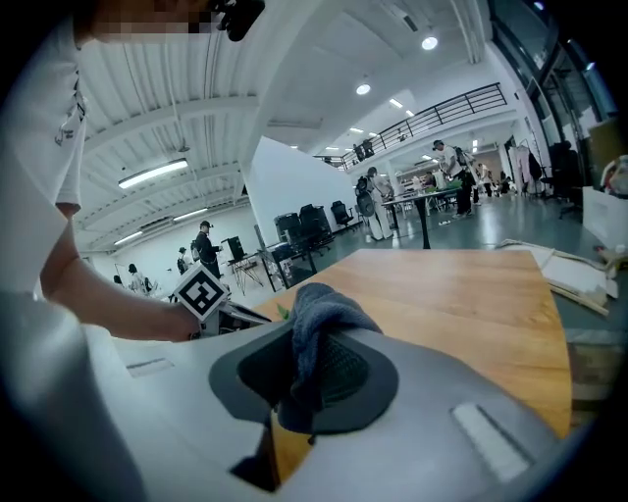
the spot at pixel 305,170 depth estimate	171 in
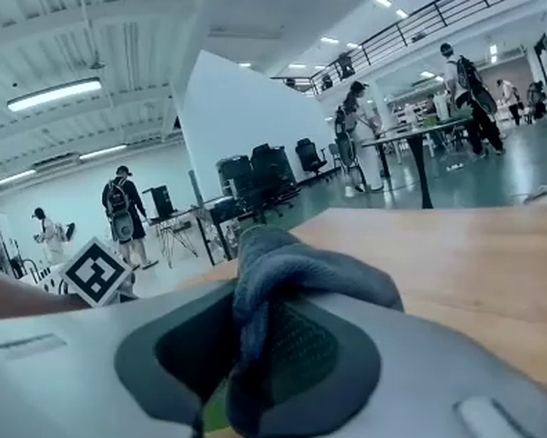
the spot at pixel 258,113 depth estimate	161 in
